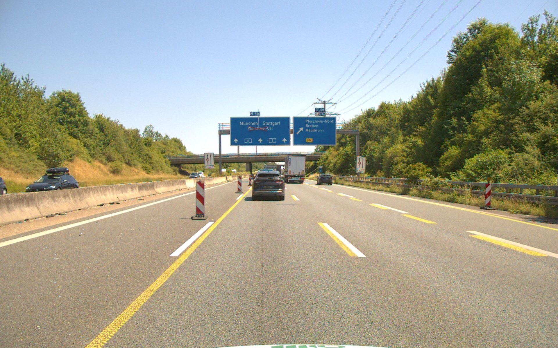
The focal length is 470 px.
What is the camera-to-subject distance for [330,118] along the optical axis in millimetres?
72785

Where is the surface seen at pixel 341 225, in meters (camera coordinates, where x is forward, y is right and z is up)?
(13.87, 1.70, -1.54)

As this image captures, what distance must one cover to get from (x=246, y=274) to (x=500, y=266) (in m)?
4.33

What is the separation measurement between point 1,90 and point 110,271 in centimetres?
6674

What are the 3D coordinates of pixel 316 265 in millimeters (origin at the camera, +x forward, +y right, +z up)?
(7833, 554, -1503)

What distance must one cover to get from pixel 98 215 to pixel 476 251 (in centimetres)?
1218

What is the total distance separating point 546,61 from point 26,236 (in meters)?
32.7

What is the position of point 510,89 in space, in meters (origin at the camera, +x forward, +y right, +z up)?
(30.57, 14.77, 5.07)

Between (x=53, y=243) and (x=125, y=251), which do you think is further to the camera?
(x=53, y=243)

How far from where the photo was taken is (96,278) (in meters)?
6.73

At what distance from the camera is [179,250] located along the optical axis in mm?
9200

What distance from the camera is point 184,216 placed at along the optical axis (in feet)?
52.4

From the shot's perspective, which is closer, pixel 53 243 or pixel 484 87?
pixel 53 243

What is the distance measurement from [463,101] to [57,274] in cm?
4253

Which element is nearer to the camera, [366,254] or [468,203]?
[366,254]

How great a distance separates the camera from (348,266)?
7.76 meters

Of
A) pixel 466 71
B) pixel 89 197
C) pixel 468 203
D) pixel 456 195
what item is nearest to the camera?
pixel 89 197

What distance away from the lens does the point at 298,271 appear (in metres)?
7.28

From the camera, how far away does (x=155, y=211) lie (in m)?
17.8

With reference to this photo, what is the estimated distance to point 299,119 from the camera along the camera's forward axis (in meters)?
72.6

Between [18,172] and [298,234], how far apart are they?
55.4m

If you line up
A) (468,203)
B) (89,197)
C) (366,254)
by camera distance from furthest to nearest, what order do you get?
(468,203), (89,197), (366,254)

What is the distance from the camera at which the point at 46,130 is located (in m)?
69.0
